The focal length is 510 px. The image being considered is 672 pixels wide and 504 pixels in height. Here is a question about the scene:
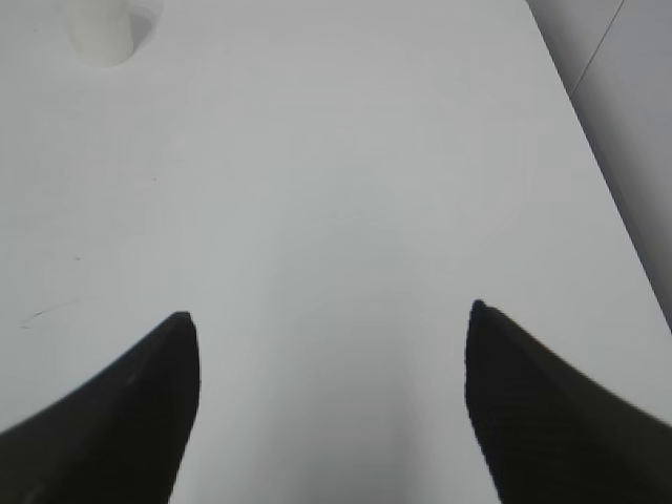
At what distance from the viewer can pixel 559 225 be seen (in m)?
0.426

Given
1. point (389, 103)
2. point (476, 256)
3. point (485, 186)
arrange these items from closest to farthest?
point (476, 256) → point (485, 186) → point (389, 103)

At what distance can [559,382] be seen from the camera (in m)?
0.084

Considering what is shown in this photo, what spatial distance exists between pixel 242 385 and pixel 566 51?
50.5cm

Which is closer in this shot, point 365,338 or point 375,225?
point 365,338

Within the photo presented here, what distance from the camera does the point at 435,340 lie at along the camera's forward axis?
0.354m

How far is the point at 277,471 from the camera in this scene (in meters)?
0.297

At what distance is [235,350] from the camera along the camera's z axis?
0.339 m

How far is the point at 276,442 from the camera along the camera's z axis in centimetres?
30.6

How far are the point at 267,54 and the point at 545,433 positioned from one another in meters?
0.517

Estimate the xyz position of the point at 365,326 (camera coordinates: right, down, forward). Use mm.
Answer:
(19, 65, 357)

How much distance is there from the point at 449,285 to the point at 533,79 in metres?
0.288

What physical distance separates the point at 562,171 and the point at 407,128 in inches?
5.64

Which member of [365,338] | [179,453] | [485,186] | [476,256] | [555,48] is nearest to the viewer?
[179,453]

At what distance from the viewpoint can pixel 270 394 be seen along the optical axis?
12.71 inches

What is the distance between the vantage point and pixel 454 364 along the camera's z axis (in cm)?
34.4

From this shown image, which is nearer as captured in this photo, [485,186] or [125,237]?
[125,237]

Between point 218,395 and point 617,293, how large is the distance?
0.974ft

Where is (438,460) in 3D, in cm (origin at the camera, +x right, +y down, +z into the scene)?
(5.9, 13.5, 30.8)

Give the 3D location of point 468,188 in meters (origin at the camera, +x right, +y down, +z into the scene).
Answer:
(0.112, -0.038, 0.444)

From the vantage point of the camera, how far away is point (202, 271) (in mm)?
372

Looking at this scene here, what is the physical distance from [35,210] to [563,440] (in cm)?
41.2

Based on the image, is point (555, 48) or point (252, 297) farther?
point (555, 48)
